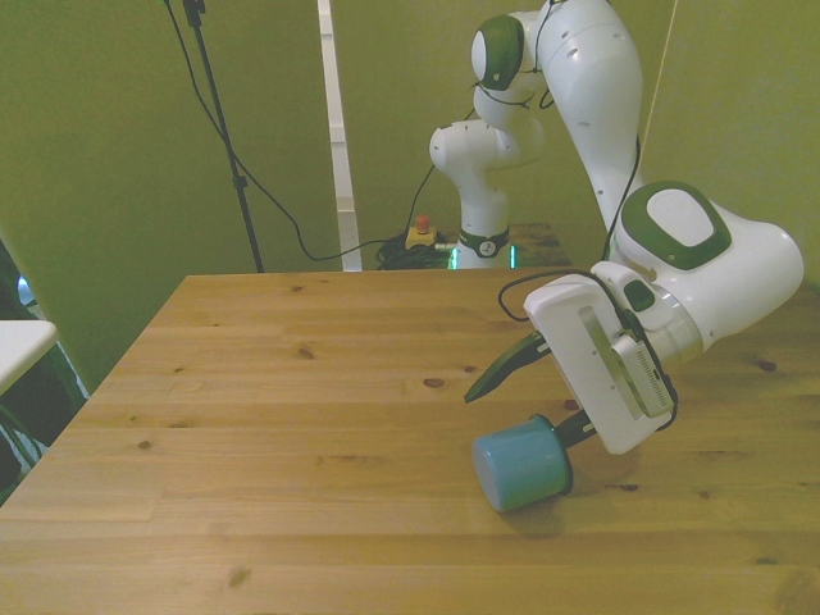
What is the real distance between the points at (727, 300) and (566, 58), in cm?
35.5
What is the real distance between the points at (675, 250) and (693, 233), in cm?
2.3
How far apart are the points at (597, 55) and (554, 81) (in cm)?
6.8
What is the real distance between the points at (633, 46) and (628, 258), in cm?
26.9
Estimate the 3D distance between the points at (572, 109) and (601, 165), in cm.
8.5
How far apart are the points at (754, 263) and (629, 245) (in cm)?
11.1
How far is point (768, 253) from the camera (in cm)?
47.7
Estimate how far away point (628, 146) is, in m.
0.65
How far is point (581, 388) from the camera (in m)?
0.51
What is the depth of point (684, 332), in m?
0.48
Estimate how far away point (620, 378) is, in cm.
51.3
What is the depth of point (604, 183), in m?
0.67
